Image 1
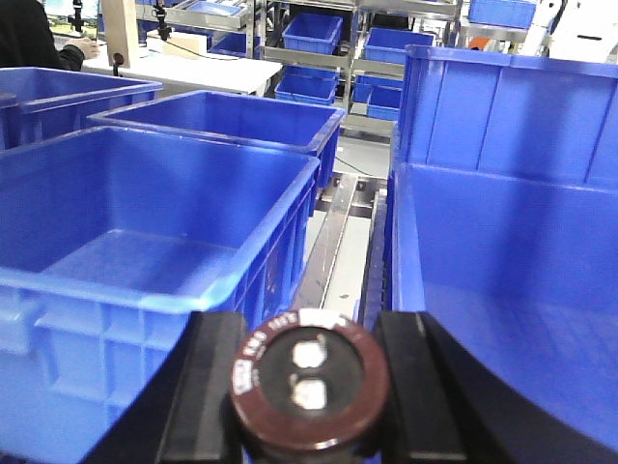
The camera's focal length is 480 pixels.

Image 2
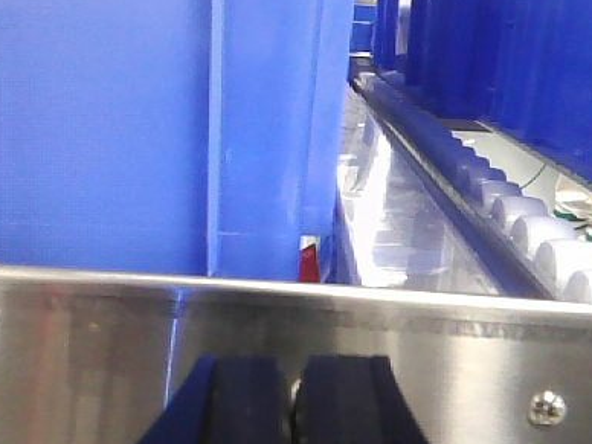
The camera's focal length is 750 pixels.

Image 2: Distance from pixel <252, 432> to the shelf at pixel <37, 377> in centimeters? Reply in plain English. The segment joining the shelf at pixel <37, 377> and pixel <252, 432> has a length of 13.4 centimeters.
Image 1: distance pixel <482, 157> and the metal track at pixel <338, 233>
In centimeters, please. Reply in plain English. Pixel <482, 157> and the metal track at pixel <338, 233> are 26.5 centimeters apart.
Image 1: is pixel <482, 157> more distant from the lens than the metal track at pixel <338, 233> No
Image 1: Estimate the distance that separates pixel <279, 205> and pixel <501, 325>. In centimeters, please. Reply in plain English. A straight line from pixel <279, 205> to pixel <501, 325> would be 33.0 centimeters long.
